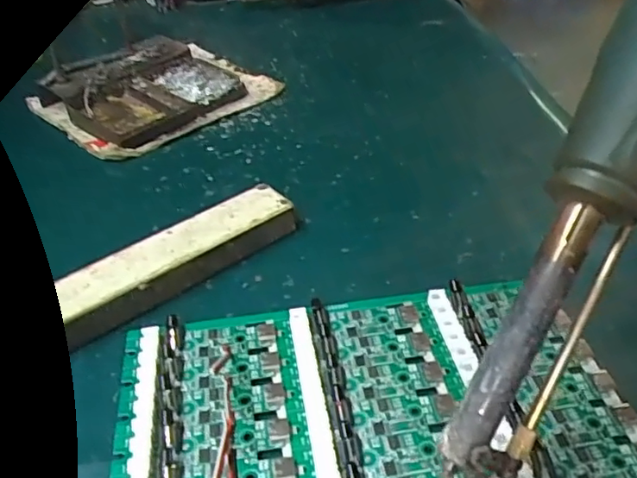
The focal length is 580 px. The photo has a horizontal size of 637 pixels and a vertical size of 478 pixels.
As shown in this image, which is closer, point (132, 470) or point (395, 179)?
point (132, 470)

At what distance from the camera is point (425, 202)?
327 millimetres

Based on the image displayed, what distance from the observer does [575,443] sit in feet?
0.679

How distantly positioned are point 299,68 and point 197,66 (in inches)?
3.24

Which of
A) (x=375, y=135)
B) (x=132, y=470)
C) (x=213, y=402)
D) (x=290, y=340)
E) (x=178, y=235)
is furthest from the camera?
(x=375, y=135)

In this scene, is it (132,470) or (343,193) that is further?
(343,193)

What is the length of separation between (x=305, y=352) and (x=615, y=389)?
0.122 m

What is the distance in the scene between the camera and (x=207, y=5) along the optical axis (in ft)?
1.927

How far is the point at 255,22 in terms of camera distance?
55.1 cm

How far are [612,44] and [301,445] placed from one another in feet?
0.552

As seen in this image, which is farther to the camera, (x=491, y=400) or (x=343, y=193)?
(x=343, y=193)

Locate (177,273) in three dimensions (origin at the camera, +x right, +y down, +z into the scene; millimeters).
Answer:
(-65, 16, 266)

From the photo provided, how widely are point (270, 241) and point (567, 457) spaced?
16.6cm

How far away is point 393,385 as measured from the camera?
0.750 feet

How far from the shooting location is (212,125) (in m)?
0.400

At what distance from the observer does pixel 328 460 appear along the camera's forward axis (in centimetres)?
20.0

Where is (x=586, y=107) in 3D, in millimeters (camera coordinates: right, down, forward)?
(81, -40, 173)

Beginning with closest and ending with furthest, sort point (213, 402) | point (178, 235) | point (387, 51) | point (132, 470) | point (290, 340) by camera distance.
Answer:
point (132, 470), point (213, 402), point (290, 340), point (178, 235), point (387, 51)

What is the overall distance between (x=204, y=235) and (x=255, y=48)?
0.916 ft

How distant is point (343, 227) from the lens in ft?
1.030

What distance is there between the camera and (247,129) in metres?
0.397

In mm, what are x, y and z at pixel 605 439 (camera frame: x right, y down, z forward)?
(104, 73, 209)

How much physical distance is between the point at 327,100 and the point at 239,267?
0.188m
